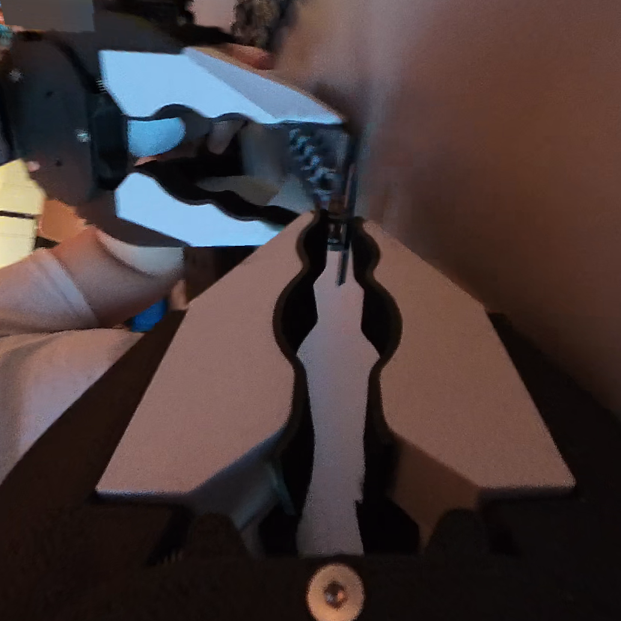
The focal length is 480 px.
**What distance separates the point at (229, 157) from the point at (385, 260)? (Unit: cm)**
24.1 centimetres

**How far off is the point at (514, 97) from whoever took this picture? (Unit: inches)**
4.4 inches

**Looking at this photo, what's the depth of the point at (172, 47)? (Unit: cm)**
17.4 centimetres

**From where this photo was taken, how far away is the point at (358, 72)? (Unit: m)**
0.184 metres

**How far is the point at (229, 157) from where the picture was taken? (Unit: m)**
0.320 metres

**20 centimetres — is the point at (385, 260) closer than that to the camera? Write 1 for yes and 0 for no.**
1

